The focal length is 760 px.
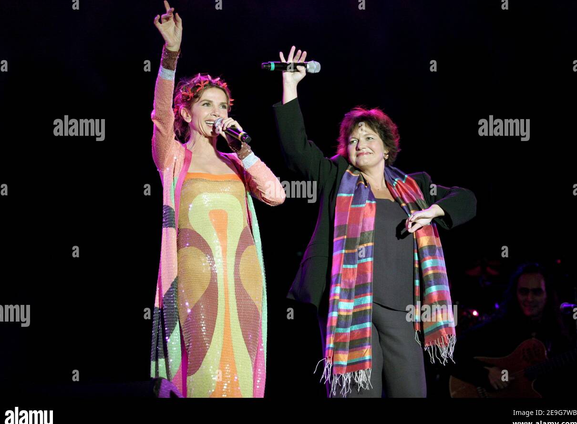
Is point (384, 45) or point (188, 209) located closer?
point (188, 209)

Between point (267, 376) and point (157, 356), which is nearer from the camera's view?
point (157, 356)

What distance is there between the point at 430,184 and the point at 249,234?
964 millimetres

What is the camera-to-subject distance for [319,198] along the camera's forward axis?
3386 mm

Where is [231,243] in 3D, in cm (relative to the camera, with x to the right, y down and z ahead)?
(-23, 13, 300)

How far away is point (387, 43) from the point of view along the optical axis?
4.30 meters

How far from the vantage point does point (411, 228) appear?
123 inches

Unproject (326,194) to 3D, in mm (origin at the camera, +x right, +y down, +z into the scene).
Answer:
(168, -78, 3332)

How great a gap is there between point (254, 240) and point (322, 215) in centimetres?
36

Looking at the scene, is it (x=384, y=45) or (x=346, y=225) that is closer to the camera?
(x=346, y=225)

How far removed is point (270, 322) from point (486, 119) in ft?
5.47

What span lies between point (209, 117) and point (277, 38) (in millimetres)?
1183

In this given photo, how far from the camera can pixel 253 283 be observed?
302cm

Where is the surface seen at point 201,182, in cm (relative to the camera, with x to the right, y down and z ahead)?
(-35, -12, 307)

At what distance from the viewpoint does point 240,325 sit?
116 inches

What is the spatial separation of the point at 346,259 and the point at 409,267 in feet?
0.95

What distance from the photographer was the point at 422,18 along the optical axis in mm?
4326

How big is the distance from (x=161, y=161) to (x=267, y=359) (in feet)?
5.38

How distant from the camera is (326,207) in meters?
3.32

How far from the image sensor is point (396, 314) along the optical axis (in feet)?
10.2

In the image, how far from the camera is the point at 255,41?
4.20 metres
